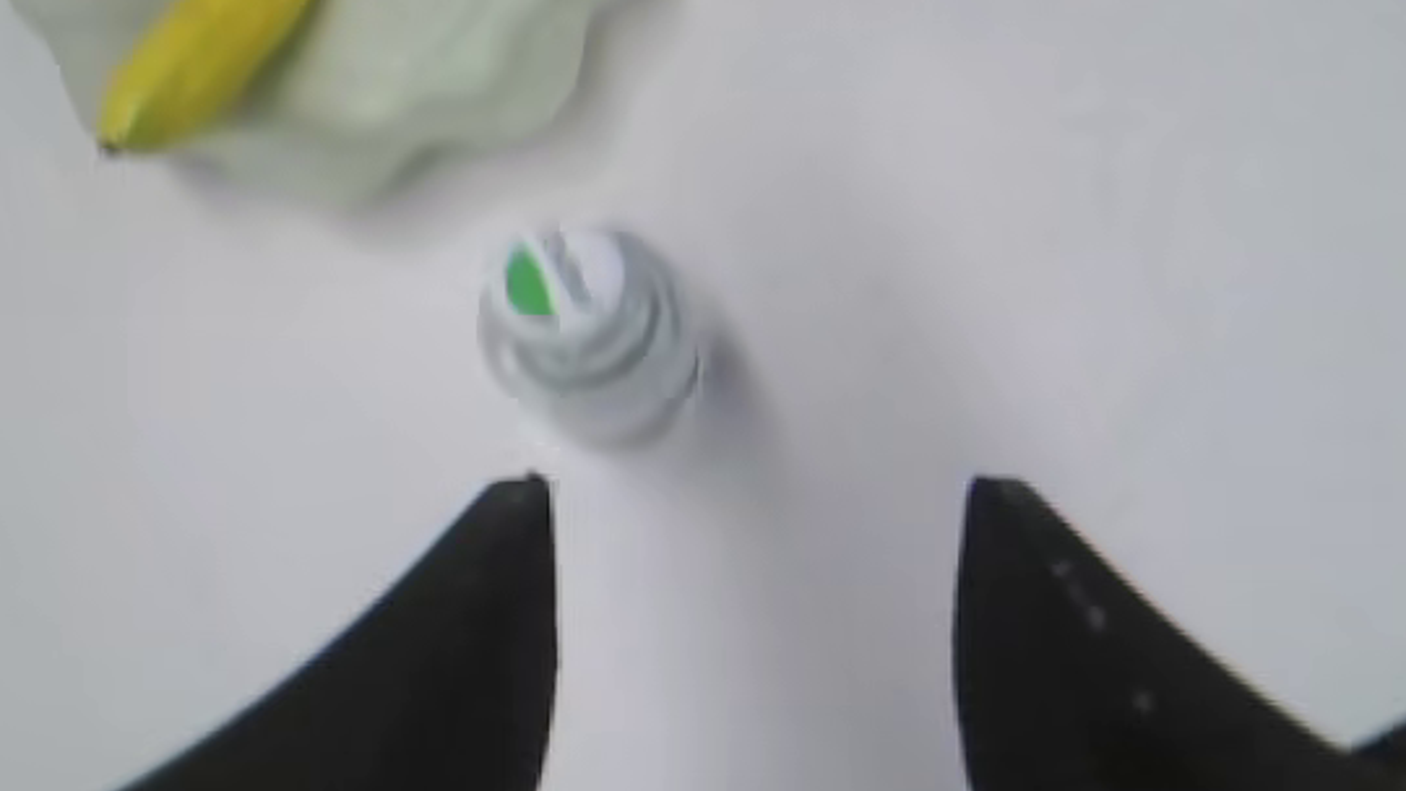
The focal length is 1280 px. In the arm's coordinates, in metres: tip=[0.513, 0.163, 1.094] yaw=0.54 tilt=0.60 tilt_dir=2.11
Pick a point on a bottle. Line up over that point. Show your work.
Bottle: pixel (589, 331)
Going straight down, the gripper lands at: (733, 532)
Gap right in the image ≈ -0.032 m
Gap up in the image ≈ 0.045 m
Image right, in the arm's axes = (cos(yaw), sin(yaw)) = (cos(0.54), sin(0.54)) = (0.858, 0.514)
Image up, in the arm's axes = (-sin(yaw), cos(yaw)) = (-0.514, 0.858)
Move = gap right × image right + gap up × image up = -0.032 × (0.858, 0.514) + 0.045 × (-0.514, 0.858) = (-0.051, 0.022) m
New position = tip + move = (0.513, 0.163) + (-0.051, 0.022) = (0.462, 0.185) m
Length of the move = √((-0.051)² + 0.022²) = 0.056 m
Lined up before moving (within 0.02 m)? 0.056 ≥ 0.02, so no
